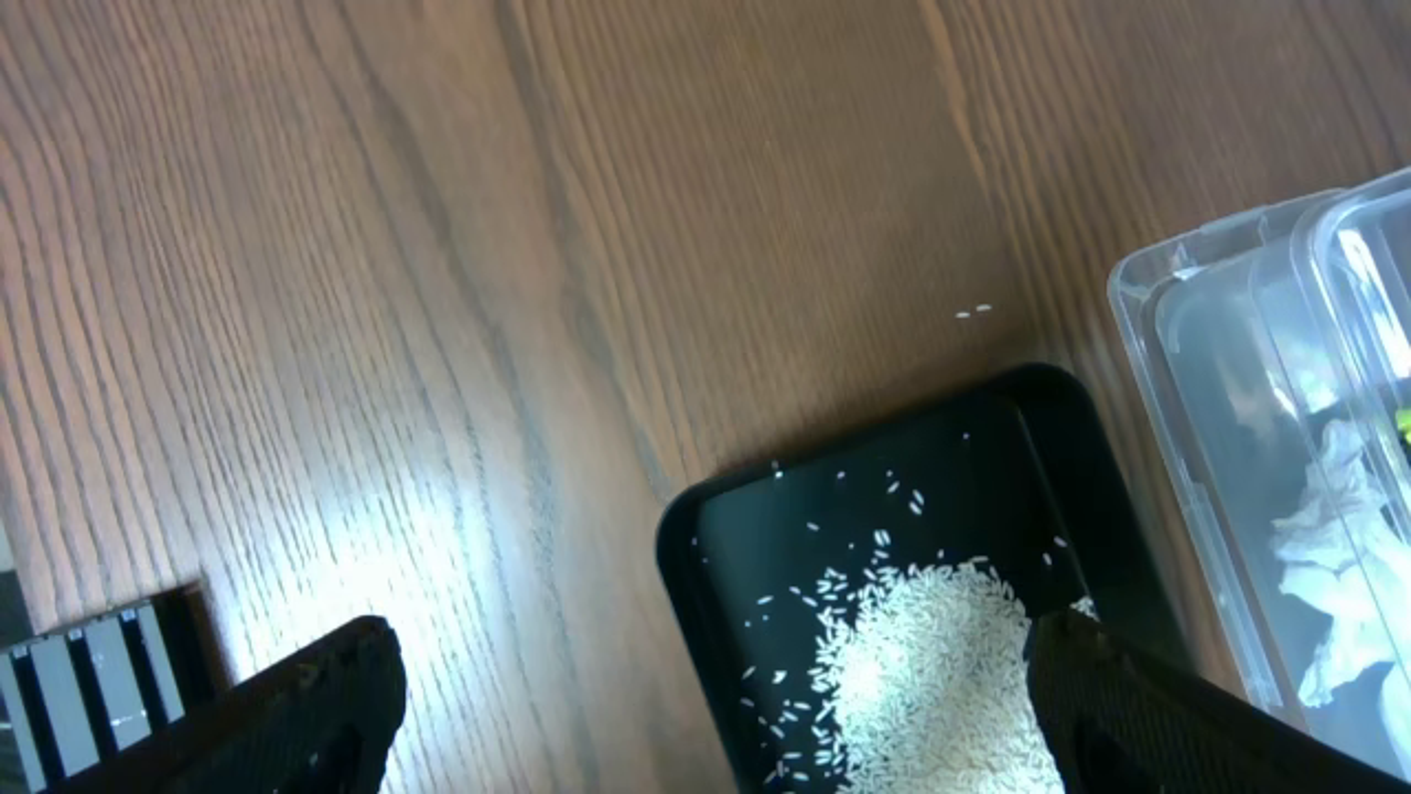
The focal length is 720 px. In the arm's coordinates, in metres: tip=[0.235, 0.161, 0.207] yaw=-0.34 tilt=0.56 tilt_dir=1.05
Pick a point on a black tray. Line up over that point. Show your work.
Black tray: at (1002, 453)
Spot straight below the gripper: (656, 524)
Offset right in the image ≈ 0.153 m
Offset up in the image ≈ 0.031 m
Image right, in the arm's axes = (cos(yaw), sin(yaw)) = (cos(-0.34), sin(-0.34)) = (0.943, -0.333)
Image up, in the arm's axes = (-sin(yaw), cos(yaw)) = (0.333, 0.943)
Move = offset right × image right + offset up × image up = 0.153 × (0.943, -0.333) + 0.031 × (0.333, 0.943) = (0.155, -0.022) m
Goal = tip + move = (0.235, 0.161) + (0.155, -0.022) = (0.390, 0.139) m
Distance to move = √(0.155² + (-0.022)²) = 0.157 m
Lined up already (within 0.02 m)? 0.157 ≥ 0.02, so no
